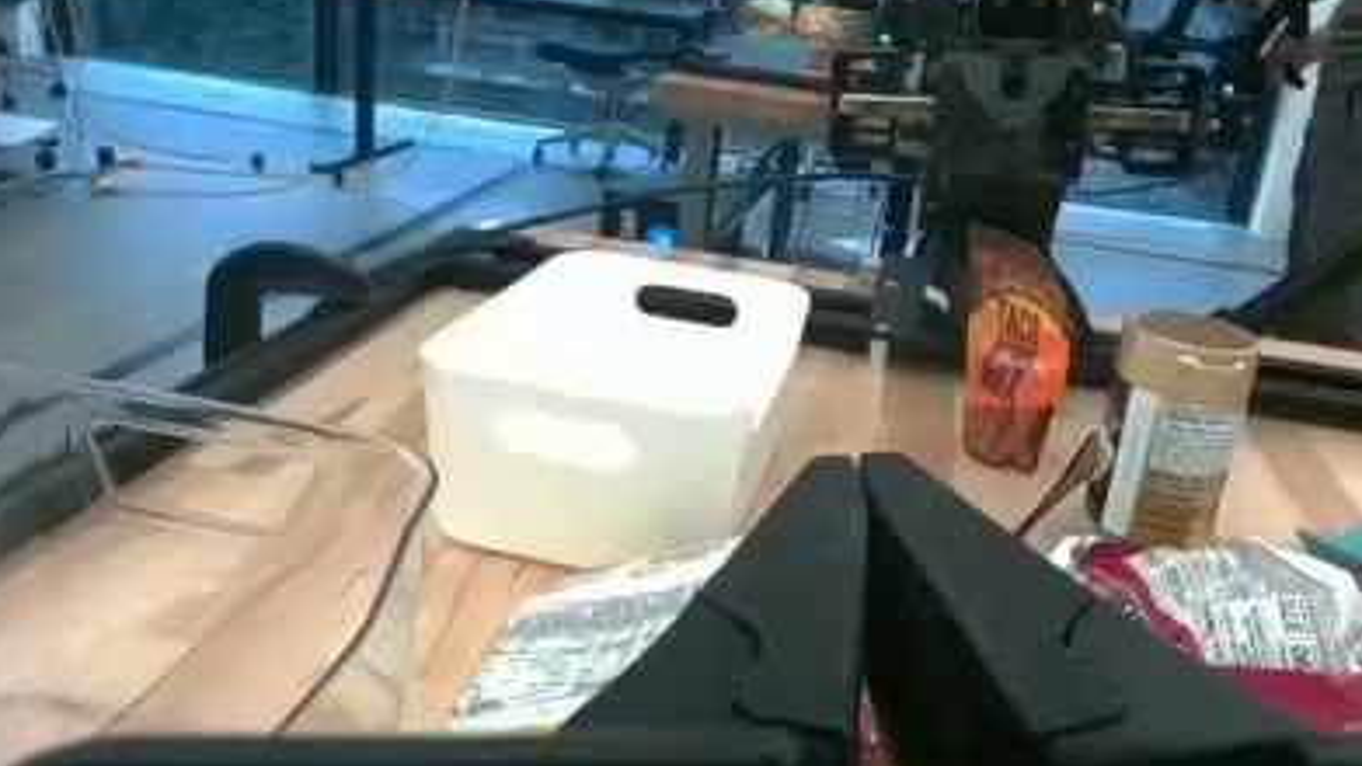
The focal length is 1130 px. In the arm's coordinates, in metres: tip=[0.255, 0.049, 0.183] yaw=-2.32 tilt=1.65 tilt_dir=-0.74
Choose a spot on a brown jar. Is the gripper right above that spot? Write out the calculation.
Brown jar: at (1175, 426)
Spot straight below the gripper: below the picture
Gap right in the picture ≈ 0.180 m
Gap up in the picture ≈ 0.359 m
Picture right, in the arm's axes = (cos(yaw), sin(yaw)) = (cos(-2.32), sin(-2.32)) = (-0.681, -0.732)
Picture up, in the arm's axes = (-sin(yaw), cos(yaw)) = (0.732, -0.681)
Move = gap right × picture right + gap up × picture up = 0.180 × (-0.681, -0.732) + 0.359 × (0.732, -0.681) = (0.140, -0.376) m
New position = tip + move = (0.255, 0.049) + (0.140, -0.376) = (0.395, -0.327) m
Distance to move = √(0.140² + (-0.376)²) = 0.401 m
Lined up (within 0.02 m)? 0.401 ≥ 0.02, so no
